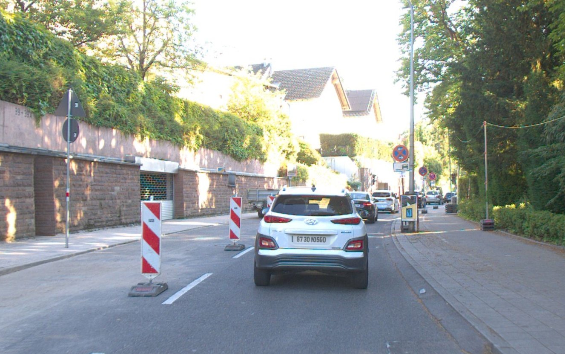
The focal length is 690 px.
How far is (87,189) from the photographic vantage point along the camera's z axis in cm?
2307

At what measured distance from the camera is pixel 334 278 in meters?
10.5

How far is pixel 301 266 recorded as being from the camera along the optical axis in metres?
10.1

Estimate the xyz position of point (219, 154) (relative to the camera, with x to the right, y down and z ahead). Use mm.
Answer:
(-3723, -1308, 41400)

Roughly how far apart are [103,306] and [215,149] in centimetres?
3124

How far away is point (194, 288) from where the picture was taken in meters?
11.0

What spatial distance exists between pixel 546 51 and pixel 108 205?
15801 millimetres

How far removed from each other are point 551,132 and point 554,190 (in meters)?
2.08

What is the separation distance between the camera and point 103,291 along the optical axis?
10729mm

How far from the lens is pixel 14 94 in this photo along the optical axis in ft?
64.5

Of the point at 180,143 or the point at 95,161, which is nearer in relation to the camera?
the point at 95,161

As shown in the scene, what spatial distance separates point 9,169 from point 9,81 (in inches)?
104

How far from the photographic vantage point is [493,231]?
22205mm

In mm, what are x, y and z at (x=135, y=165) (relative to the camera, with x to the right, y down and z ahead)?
(-5910, -452, 28073)

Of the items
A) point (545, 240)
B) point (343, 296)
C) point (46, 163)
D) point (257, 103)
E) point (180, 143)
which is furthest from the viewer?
point (257, 103)

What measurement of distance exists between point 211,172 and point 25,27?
18.0 metres

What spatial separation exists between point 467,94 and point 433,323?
1791 cm

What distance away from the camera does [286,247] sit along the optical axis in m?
10.1

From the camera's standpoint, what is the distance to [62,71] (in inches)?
897

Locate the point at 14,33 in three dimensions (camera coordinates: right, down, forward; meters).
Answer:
(-7.75, -3.95, 20.39)

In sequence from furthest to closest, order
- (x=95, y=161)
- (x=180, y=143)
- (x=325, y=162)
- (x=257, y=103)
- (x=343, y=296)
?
(x=325, y=162), (x=257, y=103), (x=180, y=143), (x=95, y=161), (x=343, y=296)

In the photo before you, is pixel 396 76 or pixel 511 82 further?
pixel 396 76

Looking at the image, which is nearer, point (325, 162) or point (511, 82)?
point (511, 82)
